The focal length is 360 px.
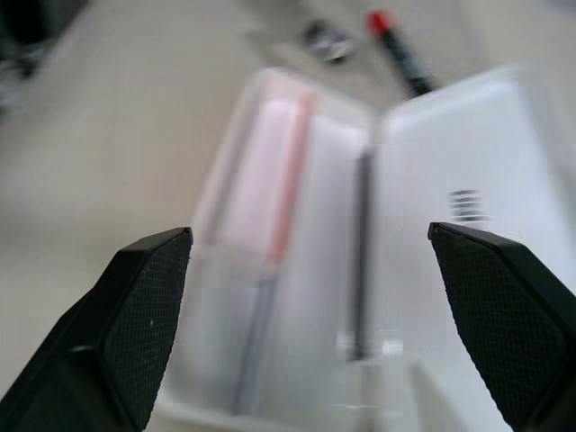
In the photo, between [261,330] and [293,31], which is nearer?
[261,330]

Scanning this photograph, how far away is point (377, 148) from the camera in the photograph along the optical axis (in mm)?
231

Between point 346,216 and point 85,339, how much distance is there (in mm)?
166

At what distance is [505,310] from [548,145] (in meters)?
0.135

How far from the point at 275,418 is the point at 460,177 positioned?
14.4 cm

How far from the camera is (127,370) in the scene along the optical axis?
63 mm

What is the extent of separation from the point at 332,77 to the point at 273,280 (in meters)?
0.194

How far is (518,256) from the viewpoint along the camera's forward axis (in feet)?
0.237

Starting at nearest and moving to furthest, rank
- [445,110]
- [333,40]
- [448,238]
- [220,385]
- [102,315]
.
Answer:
[102,315] < [448,238] < [220,385] < [445,110] < [333,40]

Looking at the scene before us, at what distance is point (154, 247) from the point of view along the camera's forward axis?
0.260 ft

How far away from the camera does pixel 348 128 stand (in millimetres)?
242

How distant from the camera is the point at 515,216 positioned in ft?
0.508

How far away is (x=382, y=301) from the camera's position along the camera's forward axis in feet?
0.557

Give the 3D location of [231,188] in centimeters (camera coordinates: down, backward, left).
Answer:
(-1.4, -19.5, 2.8)

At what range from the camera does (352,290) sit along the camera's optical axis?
0.599 feet

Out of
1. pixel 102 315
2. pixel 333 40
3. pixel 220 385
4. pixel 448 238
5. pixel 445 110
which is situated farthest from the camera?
pixel 333 40

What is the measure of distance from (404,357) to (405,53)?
283 millimetres

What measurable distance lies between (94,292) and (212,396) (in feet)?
0.312

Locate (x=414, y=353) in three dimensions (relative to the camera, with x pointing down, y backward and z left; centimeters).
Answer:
(5.8, -14.7, -5.5)

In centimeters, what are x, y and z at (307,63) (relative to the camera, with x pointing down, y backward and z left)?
(-12.5, -29.2, -2.1)

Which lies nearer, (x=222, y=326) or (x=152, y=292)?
(x=152, y=292)

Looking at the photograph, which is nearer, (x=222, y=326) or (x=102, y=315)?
(x=102, y=315)

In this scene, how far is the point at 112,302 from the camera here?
63 millimetres
